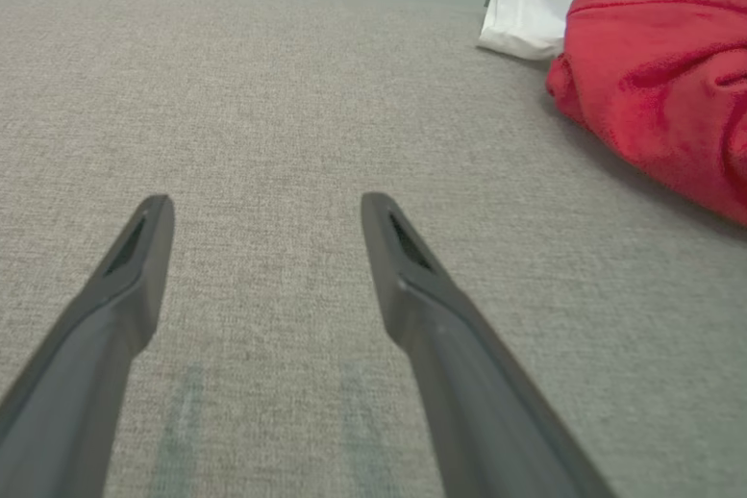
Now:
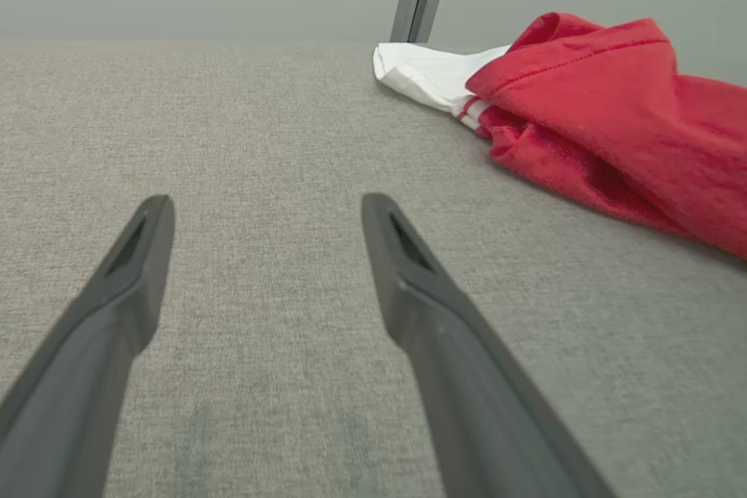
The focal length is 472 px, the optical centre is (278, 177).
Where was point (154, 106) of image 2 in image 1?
[264, 51]
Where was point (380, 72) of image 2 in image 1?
[494, 34]
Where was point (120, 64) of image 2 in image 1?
[225, 11]
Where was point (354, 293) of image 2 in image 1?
[484, 247]
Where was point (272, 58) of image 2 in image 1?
[377, 14]
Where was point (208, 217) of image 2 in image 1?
[328, 160]
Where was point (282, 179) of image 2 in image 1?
[401, 130]
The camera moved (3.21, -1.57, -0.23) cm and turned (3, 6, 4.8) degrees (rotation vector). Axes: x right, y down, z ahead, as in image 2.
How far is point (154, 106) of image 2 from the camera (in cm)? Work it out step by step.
Match in image 1: (264, 51)
Lens distortion: small
Corrected for the turn = (264, 51) rotated by (-3, -6, -4.8) degrees = (205, 80)
Parallax in x = 205 - 154 = 51 px
Pixels from centre = 205 - 278 = -73 px
Depth = (focal length * move right - pixels from centre * move ahead) / parallax = (472 * 3.21 - (-73) * (-0.23)) / 51 = (1515.12 - 16.79) / 51 = 1498.33 / 51 = 29.4 cm
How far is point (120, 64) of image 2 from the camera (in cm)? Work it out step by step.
Match in image 1: (225, 11)
Lens distortion: small
Corrected for the turn = (225, 11) rotated by (-3, -6, -4.8) degrees = (163, 43)
Parallax in x = 163 - 120 = 43 px
Pixels from centre = 163 - 278 = -115 px
Depth = (focal length * move right - pixels from centre * move ahead) / parallax = (472 * 3.21 - (-115) * (-0.23)) / 43 = (1515.12 - 26.45) / 43 = 1488.67 / 43 = 34.6 cm
